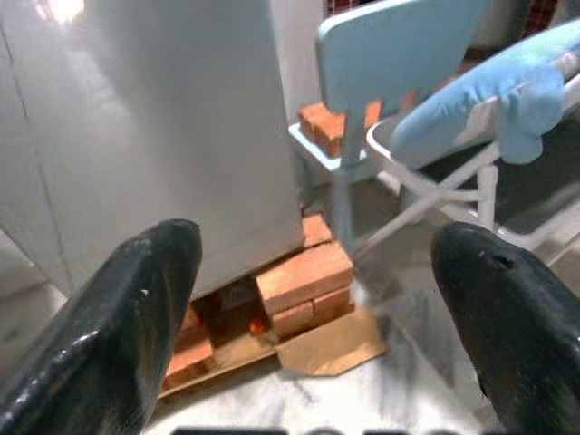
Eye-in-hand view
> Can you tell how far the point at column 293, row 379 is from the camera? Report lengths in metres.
0.839 m
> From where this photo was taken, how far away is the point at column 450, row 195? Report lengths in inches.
22.5 in
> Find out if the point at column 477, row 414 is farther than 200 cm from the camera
no
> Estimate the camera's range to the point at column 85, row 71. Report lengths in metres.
0.448 m
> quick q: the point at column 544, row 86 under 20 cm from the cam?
no
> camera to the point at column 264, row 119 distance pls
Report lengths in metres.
0.588 m
